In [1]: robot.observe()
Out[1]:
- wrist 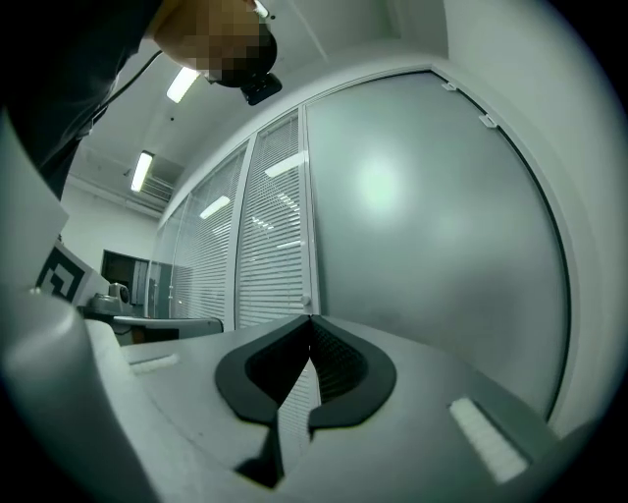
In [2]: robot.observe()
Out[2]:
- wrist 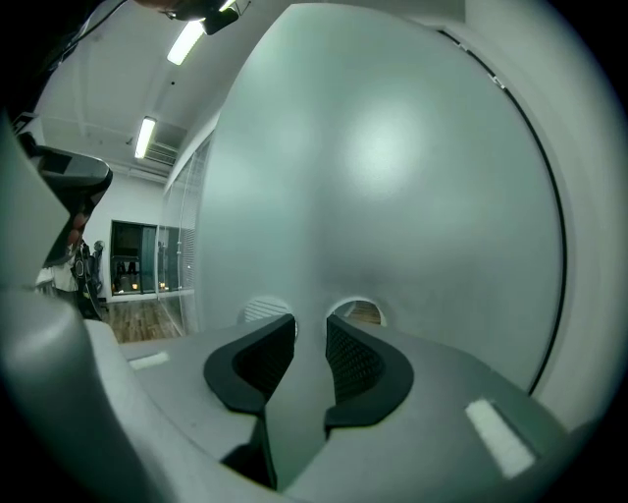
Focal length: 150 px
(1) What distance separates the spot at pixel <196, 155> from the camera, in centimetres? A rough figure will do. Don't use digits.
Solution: One hundred nineteen centimetres.
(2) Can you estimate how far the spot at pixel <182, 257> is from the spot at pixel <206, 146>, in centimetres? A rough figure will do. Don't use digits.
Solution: One hundred eleven centimetres.
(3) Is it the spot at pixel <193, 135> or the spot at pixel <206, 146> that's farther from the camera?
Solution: The spot at pixel <193, 135>.
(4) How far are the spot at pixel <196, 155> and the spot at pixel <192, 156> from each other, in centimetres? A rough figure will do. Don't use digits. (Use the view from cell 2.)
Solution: Seventeen centimetres.
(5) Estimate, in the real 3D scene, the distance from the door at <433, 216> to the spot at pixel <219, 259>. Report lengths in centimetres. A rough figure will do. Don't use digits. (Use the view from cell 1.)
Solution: Ninety-five centimetres.
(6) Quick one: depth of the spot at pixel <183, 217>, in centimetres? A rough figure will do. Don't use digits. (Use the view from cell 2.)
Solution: One hundred twenty-one centimetres.
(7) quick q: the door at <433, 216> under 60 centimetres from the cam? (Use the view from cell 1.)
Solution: Yes.
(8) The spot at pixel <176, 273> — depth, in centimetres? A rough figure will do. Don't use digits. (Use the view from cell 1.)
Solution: One hundred six centimetres.
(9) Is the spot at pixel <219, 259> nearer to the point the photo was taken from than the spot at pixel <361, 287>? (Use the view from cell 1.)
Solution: No.
